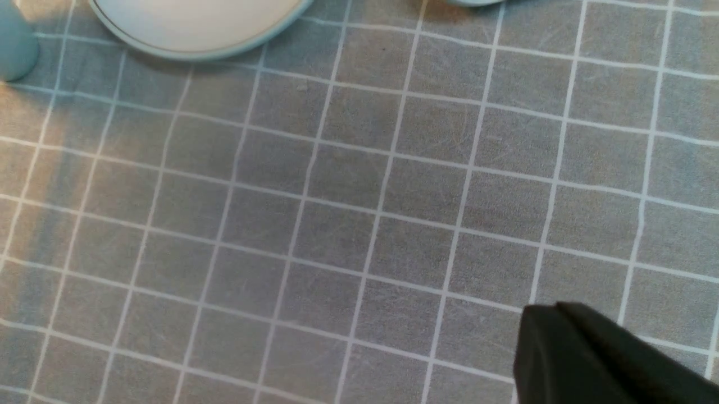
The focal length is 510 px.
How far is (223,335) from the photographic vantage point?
310 millimetres

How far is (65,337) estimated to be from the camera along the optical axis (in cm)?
32.3

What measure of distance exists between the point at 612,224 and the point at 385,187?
131mm

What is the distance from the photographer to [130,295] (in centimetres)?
32.1

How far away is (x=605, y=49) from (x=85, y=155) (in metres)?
0.34

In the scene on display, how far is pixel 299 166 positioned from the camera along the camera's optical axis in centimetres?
31.9

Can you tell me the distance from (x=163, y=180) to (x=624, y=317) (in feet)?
0.95

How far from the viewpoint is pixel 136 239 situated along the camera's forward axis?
326mm

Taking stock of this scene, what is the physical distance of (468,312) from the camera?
29.4 centimetres

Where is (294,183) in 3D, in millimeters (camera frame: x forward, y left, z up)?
(318, 47, 18)

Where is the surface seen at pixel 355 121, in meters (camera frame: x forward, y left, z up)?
(0.319, 0.009, 0.056)

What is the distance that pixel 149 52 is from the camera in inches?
13.22

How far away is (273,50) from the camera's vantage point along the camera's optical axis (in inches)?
13.06

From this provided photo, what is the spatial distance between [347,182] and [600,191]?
148mm

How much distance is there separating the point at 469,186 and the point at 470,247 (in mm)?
37

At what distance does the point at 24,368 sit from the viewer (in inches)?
12.72

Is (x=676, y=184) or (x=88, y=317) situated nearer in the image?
(x=676, y=184)

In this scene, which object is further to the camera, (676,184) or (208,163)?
(208,163)

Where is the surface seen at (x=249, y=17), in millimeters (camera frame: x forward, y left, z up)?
(328, 77, 124)

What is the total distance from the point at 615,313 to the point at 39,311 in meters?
0.35

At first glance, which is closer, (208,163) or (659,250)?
(659,250)
